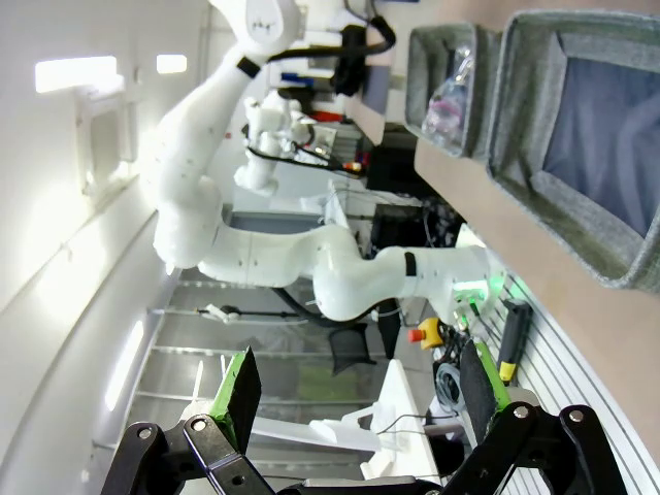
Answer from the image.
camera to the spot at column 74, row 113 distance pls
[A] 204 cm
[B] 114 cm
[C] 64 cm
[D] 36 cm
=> A
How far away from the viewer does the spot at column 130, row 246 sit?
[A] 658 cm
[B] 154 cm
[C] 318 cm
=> C
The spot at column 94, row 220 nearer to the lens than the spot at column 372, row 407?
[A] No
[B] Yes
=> A
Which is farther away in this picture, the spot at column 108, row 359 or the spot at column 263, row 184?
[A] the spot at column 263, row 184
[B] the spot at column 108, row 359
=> B
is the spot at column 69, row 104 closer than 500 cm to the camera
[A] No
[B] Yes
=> B
